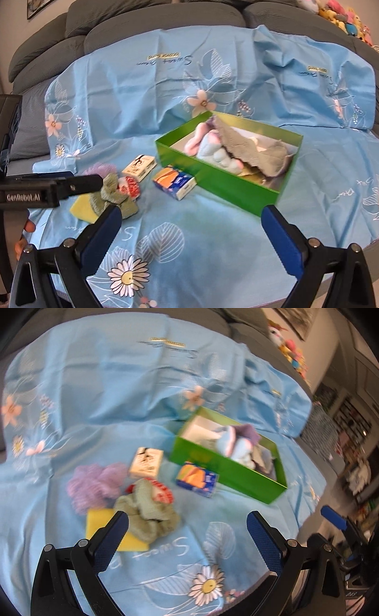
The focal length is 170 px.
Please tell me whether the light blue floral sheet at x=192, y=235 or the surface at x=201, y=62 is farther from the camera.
surface at x=201, y=62

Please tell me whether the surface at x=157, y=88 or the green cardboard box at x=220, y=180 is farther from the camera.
surface at x=157, y=88

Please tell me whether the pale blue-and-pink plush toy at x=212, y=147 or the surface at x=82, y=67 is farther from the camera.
surface at x=82, y=67

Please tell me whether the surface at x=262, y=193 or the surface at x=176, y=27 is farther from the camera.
surface at x=176, y=27

